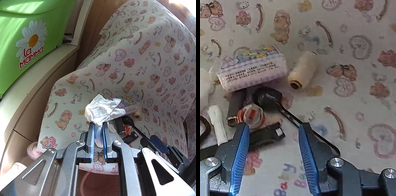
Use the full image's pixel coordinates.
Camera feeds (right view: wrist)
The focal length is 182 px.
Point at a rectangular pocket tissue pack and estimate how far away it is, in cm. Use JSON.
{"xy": [253, 70], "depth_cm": 19.1}
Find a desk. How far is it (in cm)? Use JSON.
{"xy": [392, 29], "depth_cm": 19.3}
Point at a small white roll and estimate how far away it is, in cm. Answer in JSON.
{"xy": [219, 122], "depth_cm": 17.5}
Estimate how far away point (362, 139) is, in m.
0.15
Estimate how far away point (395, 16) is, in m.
0.18
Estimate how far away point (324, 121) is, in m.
0.17
